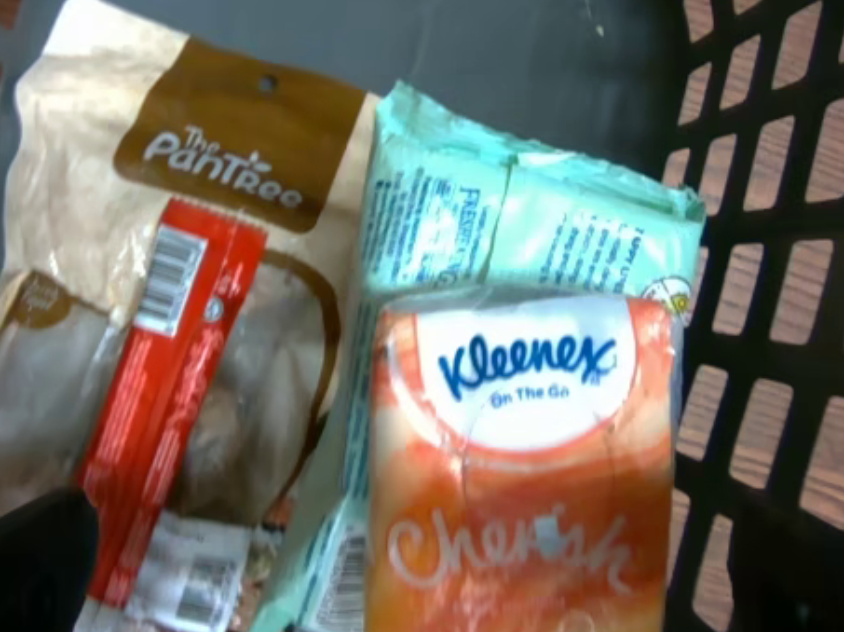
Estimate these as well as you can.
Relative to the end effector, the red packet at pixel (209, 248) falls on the left.
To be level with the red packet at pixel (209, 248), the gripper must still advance 112 millimetres.
